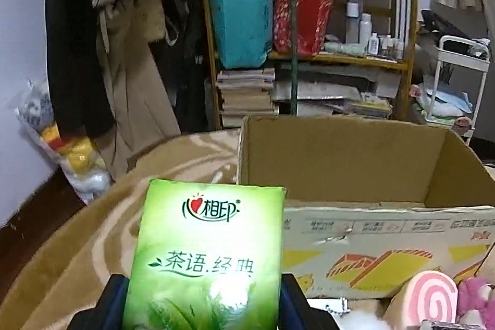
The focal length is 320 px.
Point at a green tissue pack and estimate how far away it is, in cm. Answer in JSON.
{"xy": [202, 299], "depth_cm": 9.8}
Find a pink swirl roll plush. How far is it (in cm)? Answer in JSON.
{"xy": [431, 294], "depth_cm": 20.1}
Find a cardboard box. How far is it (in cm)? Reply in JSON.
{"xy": [367, 237], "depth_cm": 21.2}
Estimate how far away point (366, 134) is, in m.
0.31
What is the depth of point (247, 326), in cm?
9.4
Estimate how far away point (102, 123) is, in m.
0.98
